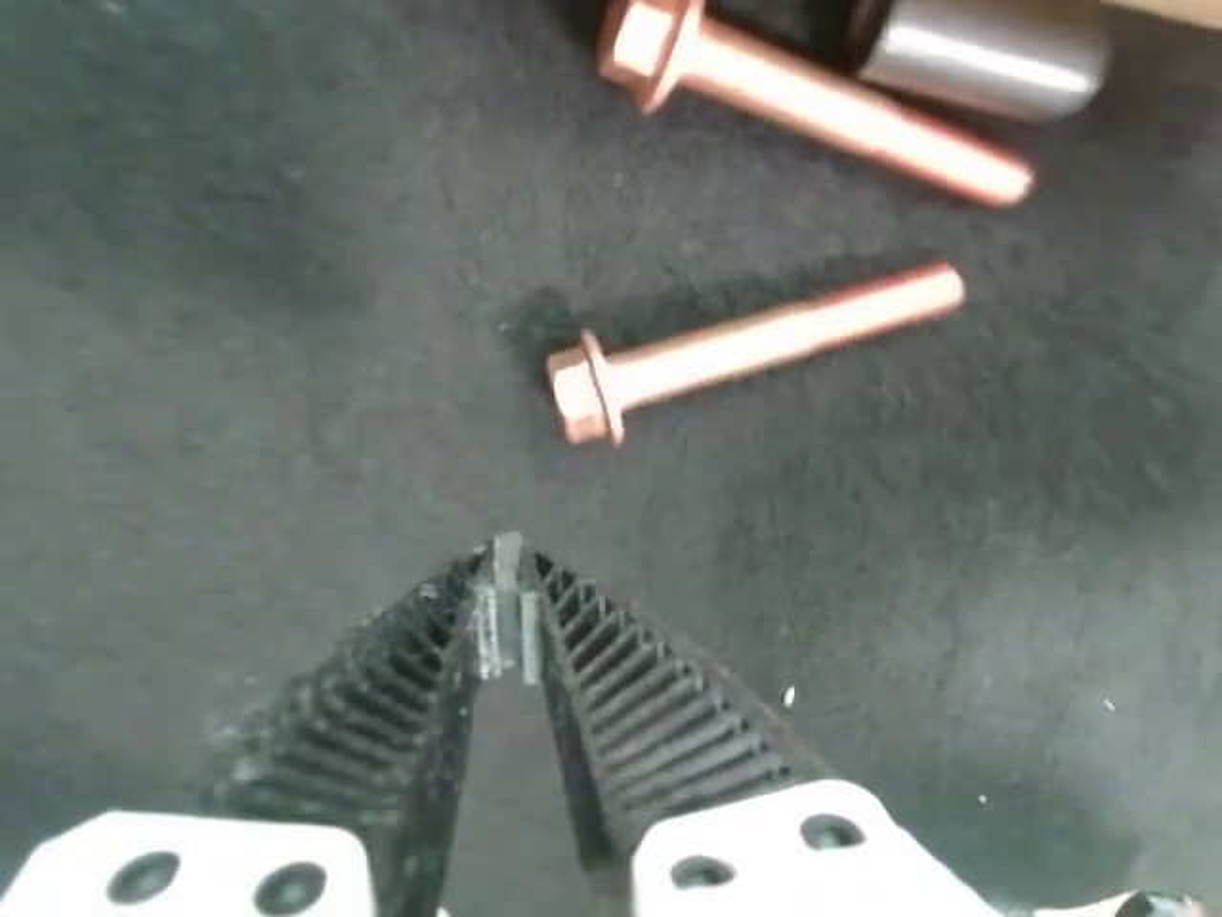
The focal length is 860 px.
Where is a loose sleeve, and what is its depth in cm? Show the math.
Pixel: (980, 52)
Endpoints: (850, 61), (1106, 61)
Apparent size = 1106 − 850 = 256 px
Real size ≈ 3.9 cm
Depth = focal length × real size ÷ apparent size = 860 × 3.9 ÷ 256 = 13.1 cm
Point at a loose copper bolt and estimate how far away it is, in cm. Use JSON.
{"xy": [743, 356], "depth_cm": 15.7}
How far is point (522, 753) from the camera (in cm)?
19.7
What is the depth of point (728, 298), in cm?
16.0
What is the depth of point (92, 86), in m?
0.143
